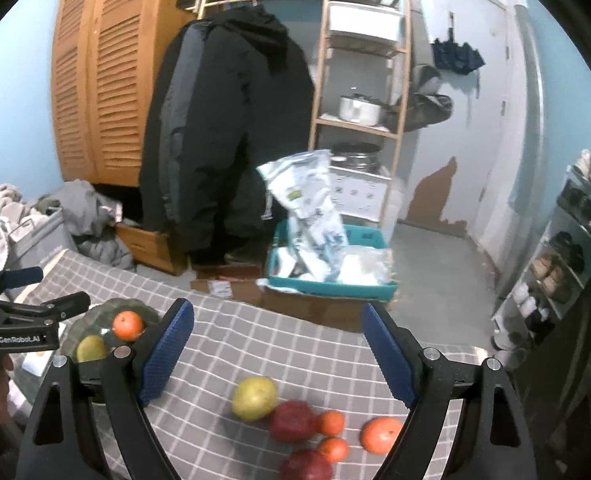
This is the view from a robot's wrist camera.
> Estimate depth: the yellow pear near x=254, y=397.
0.285 m, roughly.
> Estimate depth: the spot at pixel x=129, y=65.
0.511 m, roughly.
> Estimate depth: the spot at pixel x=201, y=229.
0.680 m, roughly.
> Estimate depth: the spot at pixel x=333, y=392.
0.361 m, roughly.
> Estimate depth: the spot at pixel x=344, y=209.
0.833 m, roughly.
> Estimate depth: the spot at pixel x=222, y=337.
0.403 m, roughly.
